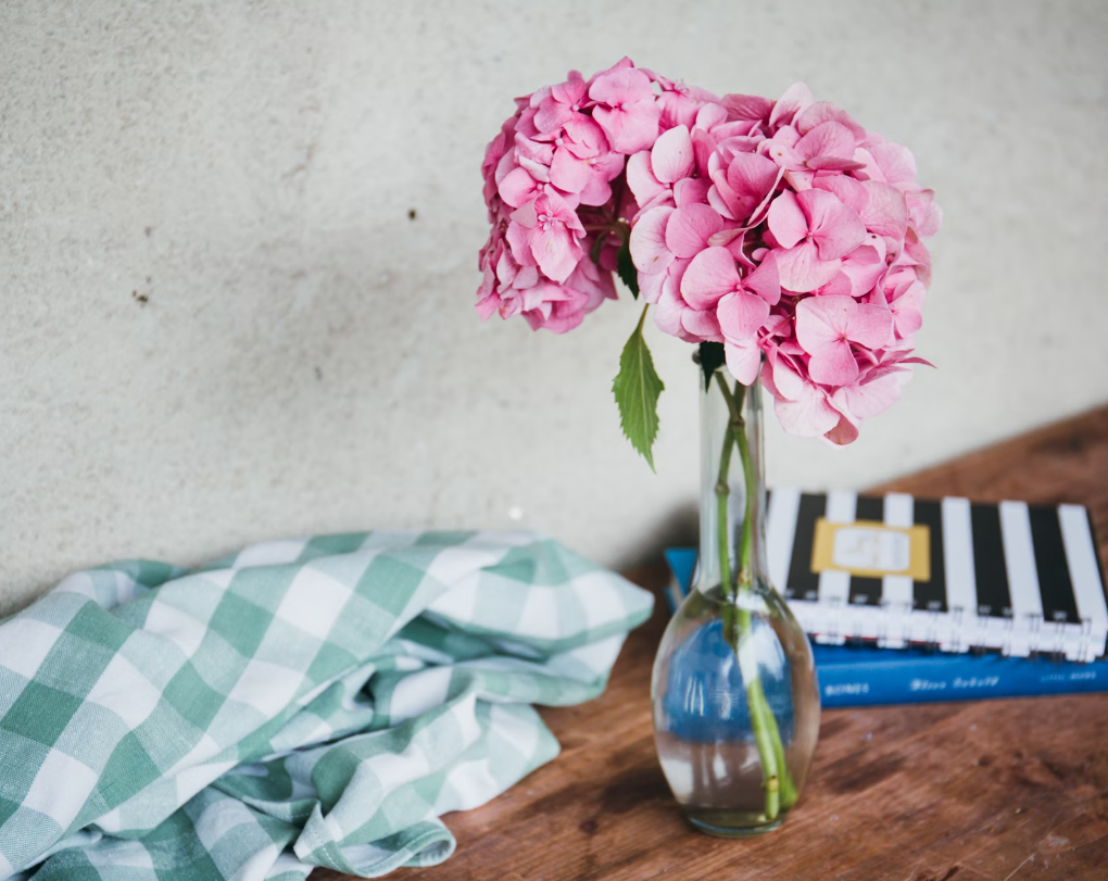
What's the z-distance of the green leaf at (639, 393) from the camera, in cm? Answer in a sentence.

I'd say 61.2 centimeters.

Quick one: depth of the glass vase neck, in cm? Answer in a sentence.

It's about 63.8 centimeters away.

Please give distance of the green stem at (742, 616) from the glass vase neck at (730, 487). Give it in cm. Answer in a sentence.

They're about 5.8 centimeters apart.

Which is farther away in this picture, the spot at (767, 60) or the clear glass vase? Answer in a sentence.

That would be the spot at (767, 60).

